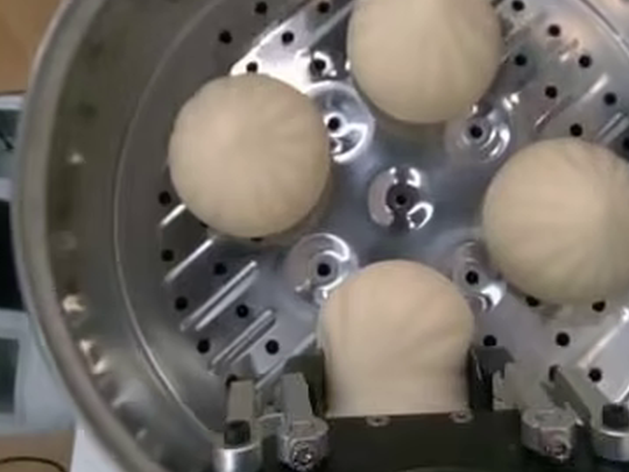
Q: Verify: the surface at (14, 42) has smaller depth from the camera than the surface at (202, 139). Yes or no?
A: No.
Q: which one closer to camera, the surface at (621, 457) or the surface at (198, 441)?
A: The surface at (621, 457).
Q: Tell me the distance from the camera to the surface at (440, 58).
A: Around 0.244 m.
